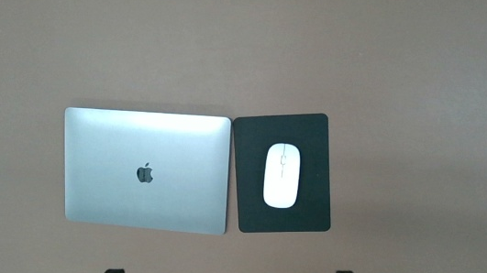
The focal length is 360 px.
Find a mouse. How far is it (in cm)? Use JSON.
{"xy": [281, 174], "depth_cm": 61.7}
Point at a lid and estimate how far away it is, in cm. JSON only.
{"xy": [147, 170], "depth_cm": 64.2}
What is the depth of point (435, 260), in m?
0.624
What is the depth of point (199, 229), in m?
0.647
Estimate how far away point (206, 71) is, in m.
0.622
